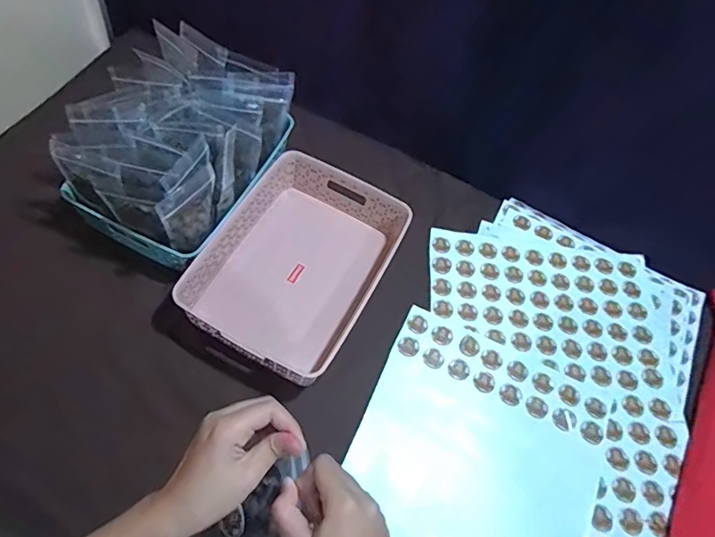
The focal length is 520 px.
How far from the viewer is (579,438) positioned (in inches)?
28.53

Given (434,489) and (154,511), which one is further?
(434,489)

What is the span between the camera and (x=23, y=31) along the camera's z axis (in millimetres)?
880

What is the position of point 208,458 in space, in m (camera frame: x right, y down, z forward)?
(-0.109, 0.138, 0.363)

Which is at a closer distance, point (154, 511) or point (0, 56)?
point (154, 511)

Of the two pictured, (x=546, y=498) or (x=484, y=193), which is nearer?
(x=546, y=498)

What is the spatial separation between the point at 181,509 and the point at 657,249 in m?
0.833

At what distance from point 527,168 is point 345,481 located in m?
0.673

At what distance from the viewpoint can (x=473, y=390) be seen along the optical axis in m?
0.745

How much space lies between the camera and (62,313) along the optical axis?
714 mm

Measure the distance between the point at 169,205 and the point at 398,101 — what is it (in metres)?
0.429

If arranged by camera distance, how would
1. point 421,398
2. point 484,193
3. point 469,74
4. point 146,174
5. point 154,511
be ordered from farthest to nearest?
point 484,193 → point 469,74 → point 421,398 → point 146,174 → point 154,511

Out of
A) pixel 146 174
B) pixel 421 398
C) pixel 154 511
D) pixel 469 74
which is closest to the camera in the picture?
pixel 154 511

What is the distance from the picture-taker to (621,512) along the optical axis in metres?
0.685

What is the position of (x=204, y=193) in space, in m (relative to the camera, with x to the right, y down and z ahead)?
(-0.205, -0.099, 0.672)

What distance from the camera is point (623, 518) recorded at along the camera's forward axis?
680mm

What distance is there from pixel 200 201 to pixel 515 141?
0.512 m

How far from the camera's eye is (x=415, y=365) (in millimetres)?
744

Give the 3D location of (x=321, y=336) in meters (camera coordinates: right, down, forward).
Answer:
(-0.054, 0.098, 0.737)

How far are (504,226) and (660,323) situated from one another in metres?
0.277

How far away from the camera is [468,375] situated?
0.750 meters

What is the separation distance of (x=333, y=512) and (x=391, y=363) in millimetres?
402

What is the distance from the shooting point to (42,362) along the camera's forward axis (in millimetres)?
699
